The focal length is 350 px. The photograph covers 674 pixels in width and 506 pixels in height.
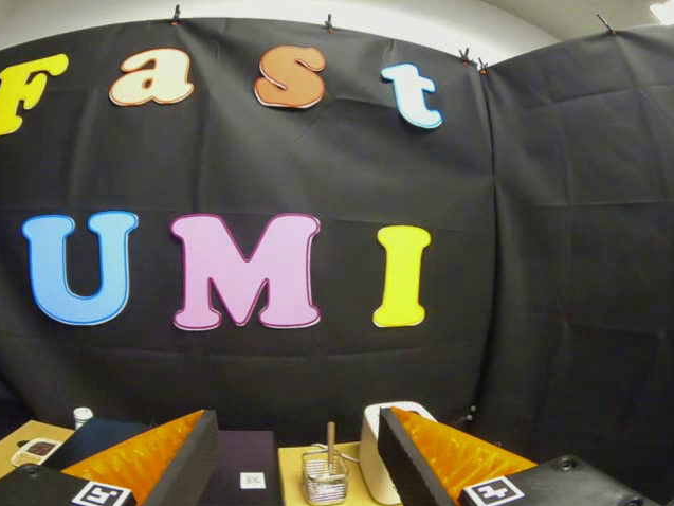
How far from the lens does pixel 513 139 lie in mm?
984

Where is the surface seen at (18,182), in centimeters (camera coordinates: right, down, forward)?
(-84.6, -23.7, 61.8)

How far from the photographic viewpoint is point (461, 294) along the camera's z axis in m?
0.966

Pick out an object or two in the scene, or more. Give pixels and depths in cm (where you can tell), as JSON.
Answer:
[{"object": "black toaster oven", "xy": [236, 498], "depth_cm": 29.0}, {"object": "white appliance", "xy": [372, 472], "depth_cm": 51.1}, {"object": "small clear wire holder", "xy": [324, 479]}, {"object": "small white bottle", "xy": [83, 417]}]

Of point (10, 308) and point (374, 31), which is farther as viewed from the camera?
point (374, 31)

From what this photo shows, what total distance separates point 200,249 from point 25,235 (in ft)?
1.649

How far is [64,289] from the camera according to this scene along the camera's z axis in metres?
0.662

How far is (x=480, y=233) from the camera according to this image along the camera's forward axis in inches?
39.34

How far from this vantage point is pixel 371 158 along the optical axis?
910 mm

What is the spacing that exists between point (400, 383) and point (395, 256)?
0.406 m

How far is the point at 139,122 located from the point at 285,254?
55.8 cm

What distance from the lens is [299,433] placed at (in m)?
0.809

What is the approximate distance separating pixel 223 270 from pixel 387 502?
2.199 feet

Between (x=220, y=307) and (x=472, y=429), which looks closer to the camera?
(x=220, y=307)

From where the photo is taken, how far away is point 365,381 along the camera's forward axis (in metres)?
0.869

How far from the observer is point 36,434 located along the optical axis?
1.795ft

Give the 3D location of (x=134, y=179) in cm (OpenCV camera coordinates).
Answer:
(-48.8, -21.4, 72.9)

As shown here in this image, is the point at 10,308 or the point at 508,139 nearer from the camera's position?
the point at 10,308
